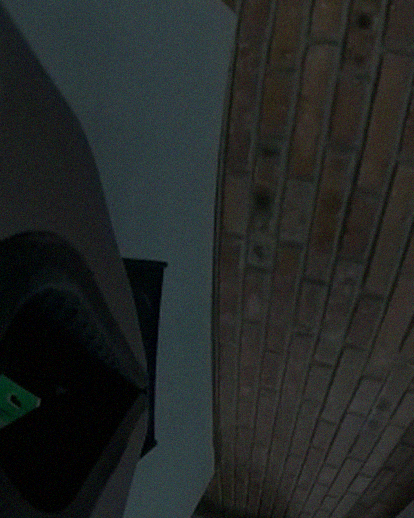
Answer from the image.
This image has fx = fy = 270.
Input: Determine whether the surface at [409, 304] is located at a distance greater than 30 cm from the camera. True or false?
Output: True.
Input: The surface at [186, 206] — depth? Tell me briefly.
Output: I'd say 48.3 cm.
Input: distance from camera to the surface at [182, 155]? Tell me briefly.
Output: It's about 45.3 cm away.
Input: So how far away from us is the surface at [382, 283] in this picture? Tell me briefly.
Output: Roughly 45.3 cm from the viewpoint.
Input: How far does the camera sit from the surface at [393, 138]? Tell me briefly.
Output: It's 40.9 cm away.
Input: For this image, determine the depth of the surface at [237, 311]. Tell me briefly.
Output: It's 61.7 cm away.
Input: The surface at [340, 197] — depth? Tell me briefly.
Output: The camera is 46.8 cm from the surface at [340, 197].
